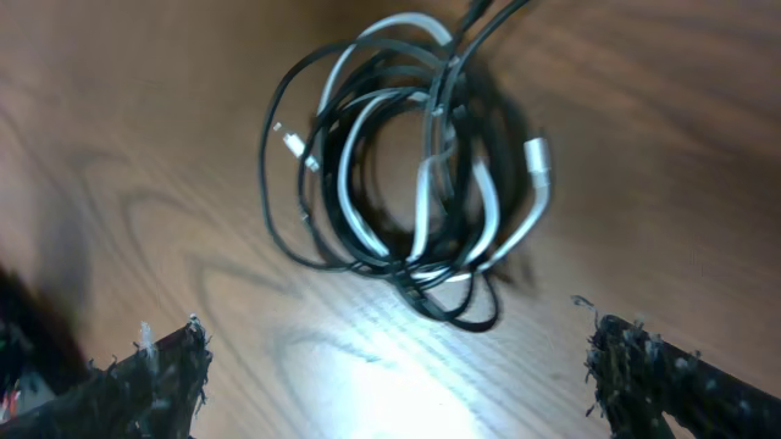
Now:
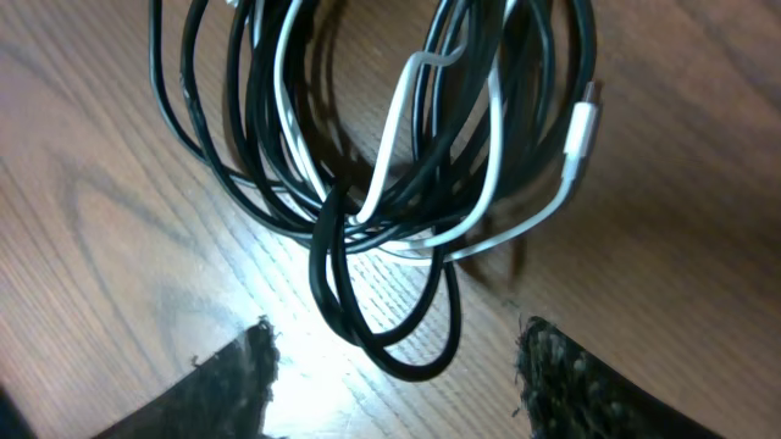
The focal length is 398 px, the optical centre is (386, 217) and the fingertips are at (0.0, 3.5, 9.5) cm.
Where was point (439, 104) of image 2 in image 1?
[450, 178]
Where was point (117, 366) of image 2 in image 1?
[242, 406]
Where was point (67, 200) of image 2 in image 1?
[198, 284]
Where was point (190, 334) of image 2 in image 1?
[299, 360]
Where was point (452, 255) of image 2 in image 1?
[481, 266]
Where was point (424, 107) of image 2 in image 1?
[441, 183]
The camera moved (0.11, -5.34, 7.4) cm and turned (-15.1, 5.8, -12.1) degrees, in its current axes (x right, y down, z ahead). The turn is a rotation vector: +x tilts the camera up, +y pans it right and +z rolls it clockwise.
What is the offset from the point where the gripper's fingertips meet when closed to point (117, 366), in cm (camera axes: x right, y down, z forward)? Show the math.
In image 1: (242, 406)
Lens distortion: small
With the camera's turn undone = (242, 406) rotated by (15.1, -5.8, 12.1) degrees = (182, 259)
Disparity in y = 259 − 366 = -107 px
Pixels from centre = 259 − 217 = 42 px
Depth = (focal length × move down − pixels from centre × move ahead) ÷ disparity = (398 × (-5.34) − 42 × 7.4) ÷ (-107) = (-2125.32 − 310.8) ÷ (-107) = -2436.12 ÷ (-107) = 22.8 cm
Right of the camera ≈ -15.6 cm
Down from the camera ≈ 8.7 cm
From the fingertips = (right, down, depth) − fingertips = (-15.6, 8.7, 22.8) − (0.0, 3.5, 9.5) = (-15.6, 5.2, 13.3) cm
Would the fingertips close on that exact spot? no
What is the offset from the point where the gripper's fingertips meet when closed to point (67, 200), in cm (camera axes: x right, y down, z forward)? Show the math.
In image 1: (198, 284)
Lens distortion: small
With the camera's turn undone = (198, 284) rotated by (15.1, -5.8, 12.1) degrees = (146, 132)
Disparity in x = 146 − 67 = 79 px
Pixels from centre = 146 − 386 = -240 px
Depth = (focal length × move right − pixels from centre × move ahead) ÷ disparity = (398 × 0.11 − (-240) × 7.4) ÷ 79 = (43.78 − (-1776)) ÷ 79 = 1819.78 ÷ 79 = 23.0 cm
Right of the camera ≈ -18.7 cm
Down from the camera ≈ -1.0 cm
From the fingertips = (right, down, depth) − fingertips = (-18.7, -1.0, 23.0) − (0.0, 3.5, 9.5) = (-18.7, -4.5, 13.5) cm
Would the fingertips close on that exact spot? no
